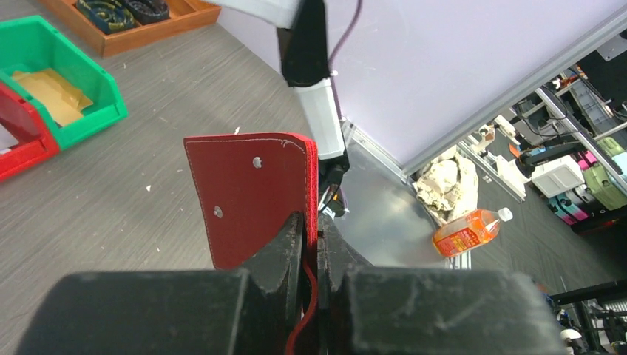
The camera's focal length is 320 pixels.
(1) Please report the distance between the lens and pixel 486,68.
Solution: 75 cm.
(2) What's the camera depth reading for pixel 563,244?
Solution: 388 cm.
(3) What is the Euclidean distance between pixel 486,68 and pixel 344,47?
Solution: 35 cm.
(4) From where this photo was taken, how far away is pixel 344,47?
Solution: 82 cm.
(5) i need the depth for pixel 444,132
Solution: 88 cm.
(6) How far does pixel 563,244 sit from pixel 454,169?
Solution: 401 cm.
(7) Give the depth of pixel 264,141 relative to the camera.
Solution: 15 cm.
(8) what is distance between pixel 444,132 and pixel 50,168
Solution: 86 cm.
